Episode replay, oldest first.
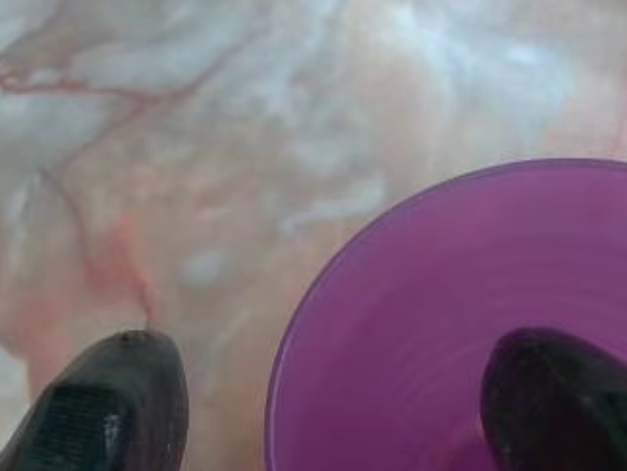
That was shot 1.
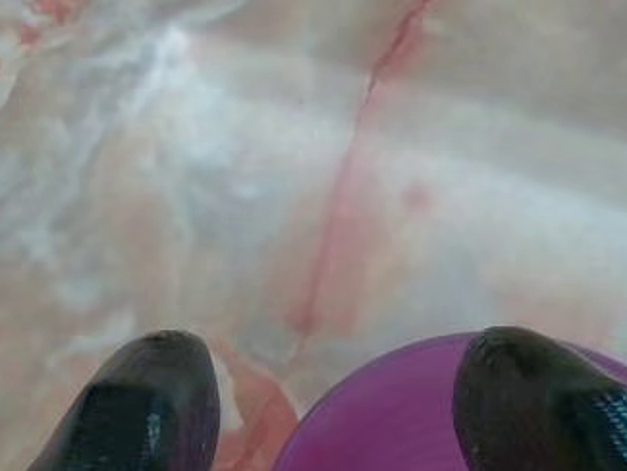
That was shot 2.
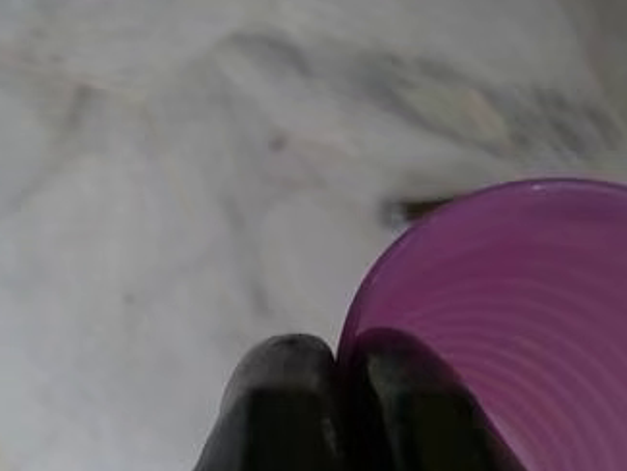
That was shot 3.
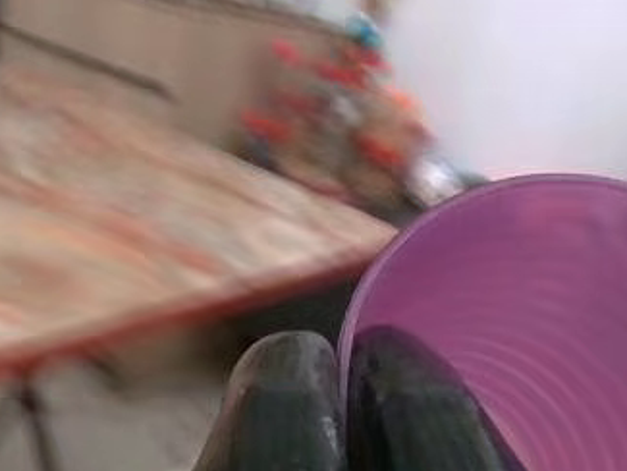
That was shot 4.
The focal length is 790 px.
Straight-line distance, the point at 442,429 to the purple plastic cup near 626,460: 3 inches.
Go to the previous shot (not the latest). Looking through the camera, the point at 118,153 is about 30 inches away.
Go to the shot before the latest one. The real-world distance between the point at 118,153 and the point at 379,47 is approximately 11 inches.
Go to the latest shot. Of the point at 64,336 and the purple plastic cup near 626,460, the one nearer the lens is the purple plastic cup near 626,460.
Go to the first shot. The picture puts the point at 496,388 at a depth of 4 inches.
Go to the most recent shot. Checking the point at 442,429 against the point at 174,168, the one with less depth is the point at 442,429.
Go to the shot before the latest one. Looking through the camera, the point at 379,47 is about 33 inches away.
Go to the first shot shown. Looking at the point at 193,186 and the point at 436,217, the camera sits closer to the point at 436,217.
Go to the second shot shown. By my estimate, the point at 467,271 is 10 inches from the camera.
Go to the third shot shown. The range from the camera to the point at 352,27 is 33 inches.
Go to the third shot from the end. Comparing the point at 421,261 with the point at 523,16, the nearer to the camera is the point at 421,261.
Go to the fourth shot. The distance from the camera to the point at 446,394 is 3 inches.
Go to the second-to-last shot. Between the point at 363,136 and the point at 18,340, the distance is 15 inches.
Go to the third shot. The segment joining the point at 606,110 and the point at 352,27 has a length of 11 inches.
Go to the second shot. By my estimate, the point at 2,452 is 9 inches from the camera.
